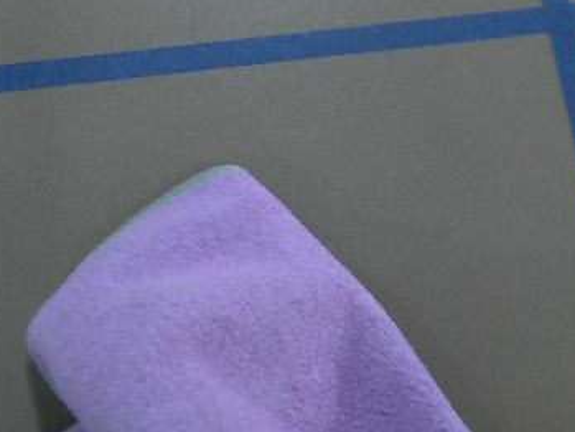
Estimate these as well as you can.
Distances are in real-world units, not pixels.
range the spot at pixel (122, 91) to the spot at pixel (84, 233) = 5.1 cm
measured distance the spot at pixel (68, 287) to the spot at pixel (280, 223) = 6.6 cm
spatial distance the spot at pixel (20, 297) to the spot at pixel (572, 121) = 19.7 cm
estimated depth of the spot at pixel (84, 233) = 24.8 cm
camera-to-spot at pixel (20, 297) distance = 24.2 cm
the spot at pixel (122, 91) depth = 25.9 cm
